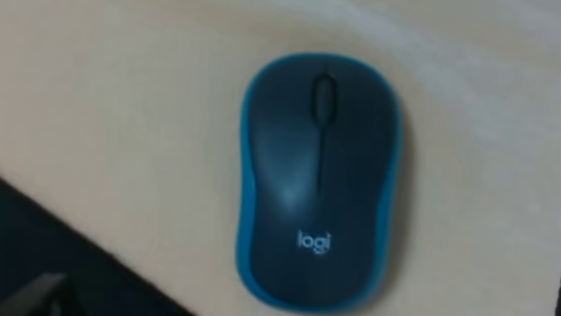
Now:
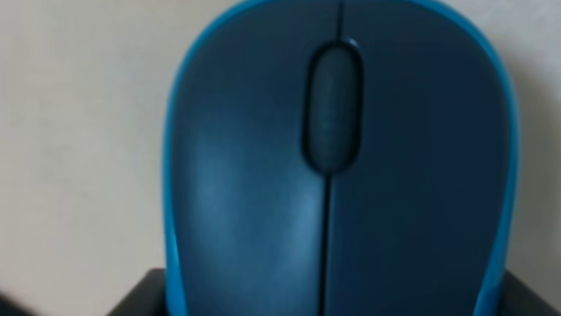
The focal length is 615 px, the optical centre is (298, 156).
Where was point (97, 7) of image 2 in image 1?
[137, 14]
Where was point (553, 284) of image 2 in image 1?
[423, 211]
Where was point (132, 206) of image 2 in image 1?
[146, 148]
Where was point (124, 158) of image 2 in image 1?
[144, 114]
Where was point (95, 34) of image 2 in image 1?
[134, 31]
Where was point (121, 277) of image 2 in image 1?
[133, 199]
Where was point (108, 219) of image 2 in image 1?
[128, 157]
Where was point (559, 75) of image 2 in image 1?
[424, 74]
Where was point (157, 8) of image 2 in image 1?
[176, 17]
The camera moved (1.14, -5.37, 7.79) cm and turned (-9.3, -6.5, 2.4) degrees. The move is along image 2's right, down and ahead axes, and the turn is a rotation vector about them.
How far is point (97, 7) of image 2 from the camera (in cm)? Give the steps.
Match in image 1: (137, 14)
Lens distortion: small
With the camera's turn undone = (137, 14) rotated by (9.3, 6.5, -2.4) degrees = (196, -86)
Disparity in x = 196 - 97 = 99 px
Pixels from centre = 196 - 298 = -102 px
Depth = (focal length * move right - pixels from centre * move ahead) / disparity = (615 * 1.14 - (-102) * 7.79) / 99 = (701.1 - (-794.58)) / 99 = 1495.68 / 99 = 15.1 cm
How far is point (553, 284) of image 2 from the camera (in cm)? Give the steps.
Match in image 1: (423, 211)
Lens distortion: small
With the camera's turn undone = (423, 211) rotated by (9.3, 6.5, -2.4) degrees = (498, 104)
Disparity in y = 104 - 284 = -180 px
Pixels from centre = 104 - 156 = -52 px
Depth = (focal length * move down - pixels from centre * move ahead) / disparity = (615 * (-5.37) - (-52) * 7.79) / (-180) = (-3302.55 - (-405.08)) / (-180) = -2897.47 / (-180) = 16.1 cm
